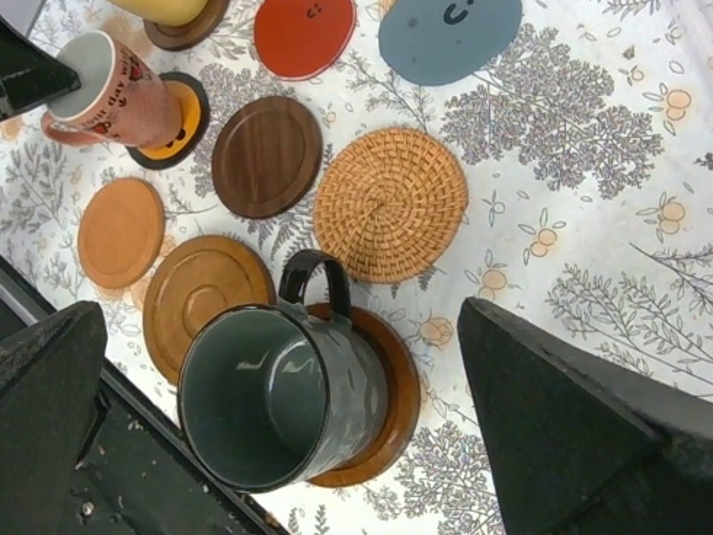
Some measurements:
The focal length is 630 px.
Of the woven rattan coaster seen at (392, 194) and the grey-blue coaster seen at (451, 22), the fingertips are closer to the woven rattan coaster.
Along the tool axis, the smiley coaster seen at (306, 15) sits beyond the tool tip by 33.4 centimeters.
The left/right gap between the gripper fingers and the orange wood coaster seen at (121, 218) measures 13.1 centimeters to the left.
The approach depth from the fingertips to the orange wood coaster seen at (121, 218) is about 25.5 centimeters.
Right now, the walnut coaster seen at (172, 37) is 41.9 centimeters from the gripper tips.
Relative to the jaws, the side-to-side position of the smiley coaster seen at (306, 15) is 1.6 centimeters to the right.
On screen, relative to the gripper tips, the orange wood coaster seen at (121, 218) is higher.
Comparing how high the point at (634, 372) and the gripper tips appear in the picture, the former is lower.
